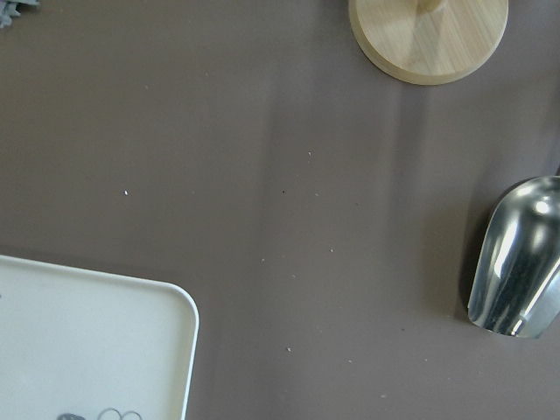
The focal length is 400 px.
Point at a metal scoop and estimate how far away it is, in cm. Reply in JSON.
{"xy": [514, 301], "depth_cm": 34.7}
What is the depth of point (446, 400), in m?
0.367
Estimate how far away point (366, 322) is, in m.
0.372
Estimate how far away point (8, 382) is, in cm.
37.3
